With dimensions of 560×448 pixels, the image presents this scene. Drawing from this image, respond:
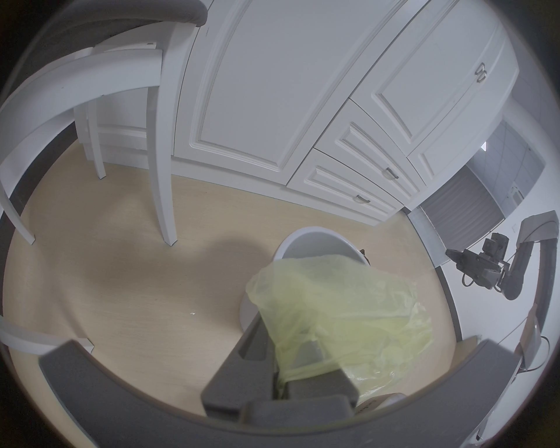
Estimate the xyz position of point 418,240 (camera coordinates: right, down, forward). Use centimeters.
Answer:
(194.4, 22.8, 163.8)

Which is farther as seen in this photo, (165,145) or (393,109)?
(393,109)

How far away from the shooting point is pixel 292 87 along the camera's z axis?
0.948 feet

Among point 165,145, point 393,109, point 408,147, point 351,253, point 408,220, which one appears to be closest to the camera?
point 165,145

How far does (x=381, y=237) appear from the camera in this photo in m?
0.954

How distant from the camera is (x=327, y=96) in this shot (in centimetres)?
31.1

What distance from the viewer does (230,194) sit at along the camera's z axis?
52.9cm

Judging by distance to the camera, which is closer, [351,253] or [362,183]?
[351,253]

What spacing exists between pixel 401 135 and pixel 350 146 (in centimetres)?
22.1

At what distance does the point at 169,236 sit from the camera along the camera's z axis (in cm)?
29.9

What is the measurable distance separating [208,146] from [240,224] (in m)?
0.259

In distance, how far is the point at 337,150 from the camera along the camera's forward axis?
1.495 ft

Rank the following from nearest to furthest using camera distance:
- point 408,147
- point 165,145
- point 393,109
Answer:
point 165,145 < point 393,109 < point 408,147

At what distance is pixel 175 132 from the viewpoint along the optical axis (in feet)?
1.081

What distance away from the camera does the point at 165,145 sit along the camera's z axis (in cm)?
15.4

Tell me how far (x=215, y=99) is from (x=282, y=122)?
185 mm

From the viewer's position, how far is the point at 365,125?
0.380 m

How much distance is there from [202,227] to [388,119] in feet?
2.203

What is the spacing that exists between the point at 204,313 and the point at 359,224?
0.922 m

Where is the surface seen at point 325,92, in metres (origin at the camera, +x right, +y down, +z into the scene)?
(0.118, -0.340, 0.303)

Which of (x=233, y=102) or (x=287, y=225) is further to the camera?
(x=287, y=225)

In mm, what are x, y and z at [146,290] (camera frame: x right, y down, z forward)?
(-293, 146, 247)

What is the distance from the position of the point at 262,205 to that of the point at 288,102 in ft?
1.177
